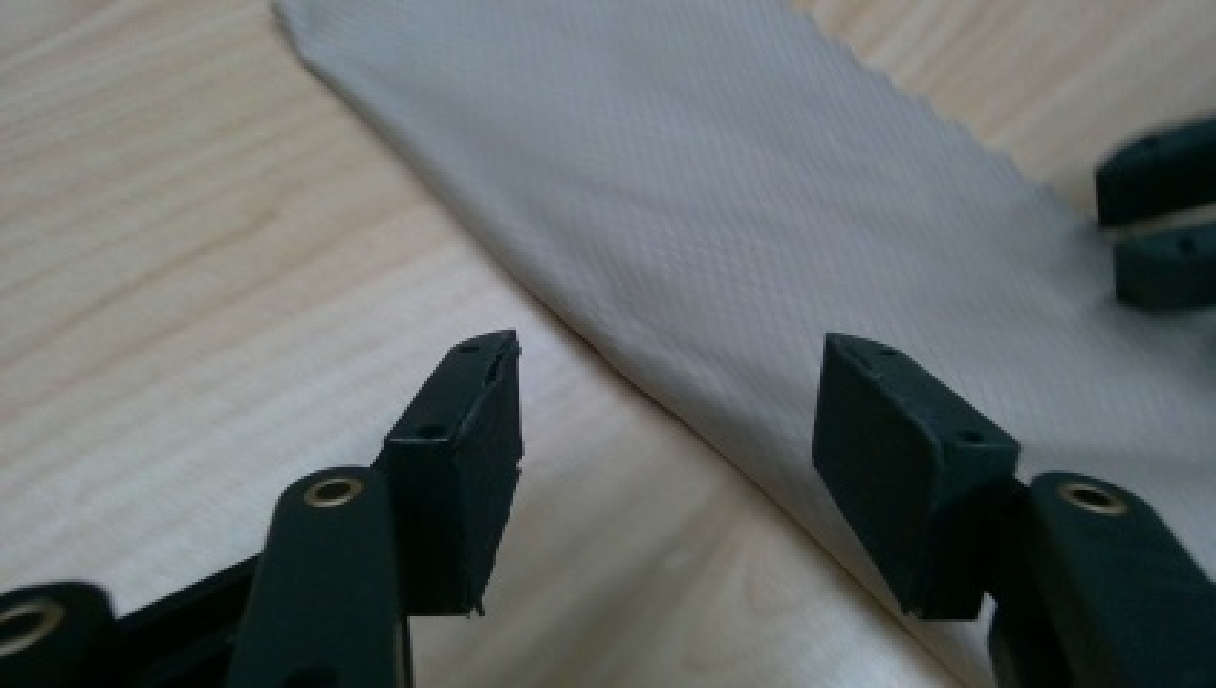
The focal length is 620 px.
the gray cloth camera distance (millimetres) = 156
